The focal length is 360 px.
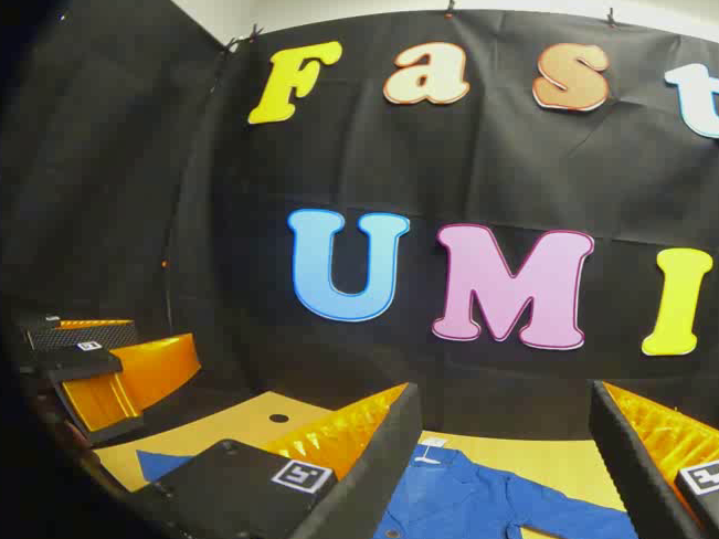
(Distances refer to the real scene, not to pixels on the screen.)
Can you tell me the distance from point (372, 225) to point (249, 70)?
79.0 cm

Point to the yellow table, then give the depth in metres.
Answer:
[563, 461], 0.606 metres

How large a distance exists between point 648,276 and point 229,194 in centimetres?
114.1

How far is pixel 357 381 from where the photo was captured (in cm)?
93.3

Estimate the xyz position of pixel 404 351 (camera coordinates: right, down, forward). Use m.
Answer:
(0.102, 0.233, 0.860)

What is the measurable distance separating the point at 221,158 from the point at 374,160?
0.498m

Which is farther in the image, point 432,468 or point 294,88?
point 294,88

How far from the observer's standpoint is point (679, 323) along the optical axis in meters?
0.550

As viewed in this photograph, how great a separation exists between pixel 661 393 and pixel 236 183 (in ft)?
4.350

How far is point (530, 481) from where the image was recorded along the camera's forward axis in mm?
547

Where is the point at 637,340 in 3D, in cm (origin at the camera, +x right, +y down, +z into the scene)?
(60.9, 21.0, 60.4)

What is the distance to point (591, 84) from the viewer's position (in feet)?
1.978

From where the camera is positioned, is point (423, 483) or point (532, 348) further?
point (532, 348)

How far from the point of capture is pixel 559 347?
68.7 cm

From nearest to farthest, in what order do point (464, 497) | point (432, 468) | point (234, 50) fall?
point (464, 497) < point (432, 468) < point (234, 50)

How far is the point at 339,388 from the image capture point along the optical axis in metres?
0.961

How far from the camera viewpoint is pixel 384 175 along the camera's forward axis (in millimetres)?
855

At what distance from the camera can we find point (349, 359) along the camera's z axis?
0.933 meters
